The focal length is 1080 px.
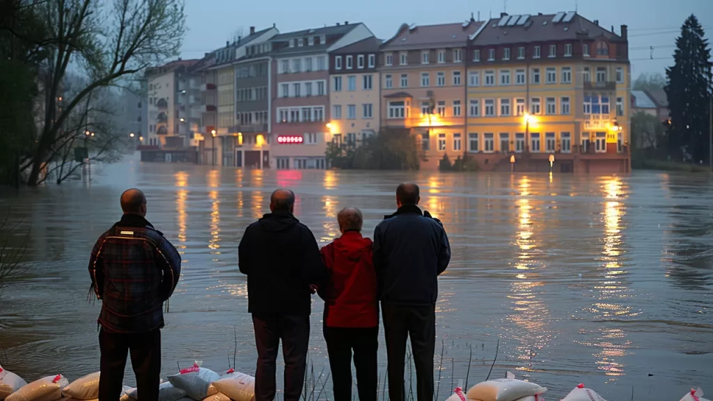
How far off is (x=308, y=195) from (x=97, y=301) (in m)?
31.2

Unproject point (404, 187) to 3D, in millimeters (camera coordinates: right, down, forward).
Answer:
(342, -91, 7664)

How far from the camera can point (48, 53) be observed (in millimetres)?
46688

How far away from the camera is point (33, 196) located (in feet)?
144

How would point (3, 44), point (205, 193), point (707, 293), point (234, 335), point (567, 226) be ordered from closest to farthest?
point (234, 335), point (707, 293), point (567, 226), point (3, 44), point (205, 193)

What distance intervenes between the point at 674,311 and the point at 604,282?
3048 mm

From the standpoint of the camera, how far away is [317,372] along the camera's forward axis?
9852 mm

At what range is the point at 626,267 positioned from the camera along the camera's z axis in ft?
62.2

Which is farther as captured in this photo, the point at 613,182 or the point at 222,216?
the point at 613,182

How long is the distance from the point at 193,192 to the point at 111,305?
4319 centimetres

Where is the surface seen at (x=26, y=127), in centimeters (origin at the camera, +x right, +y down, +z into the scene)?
(-1304, -291, 4284)

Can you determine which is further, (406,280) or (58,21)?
(58,21)

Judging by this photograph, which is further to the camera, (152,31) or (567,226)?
(152,31)

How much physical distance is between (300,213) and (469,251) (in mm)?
12232

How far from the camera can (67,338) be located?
38.5 feet

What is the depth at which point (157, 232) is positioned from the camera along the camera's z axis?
23.6 ft

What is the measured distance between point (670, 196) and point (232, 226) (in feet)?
81.6

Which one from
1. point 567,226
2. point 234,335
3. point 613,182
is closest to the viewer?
point 234,335

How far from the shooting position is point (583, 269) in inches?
732

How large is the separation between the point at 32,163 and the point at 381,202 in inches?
850

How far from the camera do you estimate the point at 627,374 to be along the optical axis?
9.78m

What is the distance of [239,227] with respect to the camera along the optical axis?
2805cm

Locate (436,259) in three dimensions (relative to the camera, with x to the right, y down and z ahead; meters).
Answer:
(0.57, 0.41, 7.63)
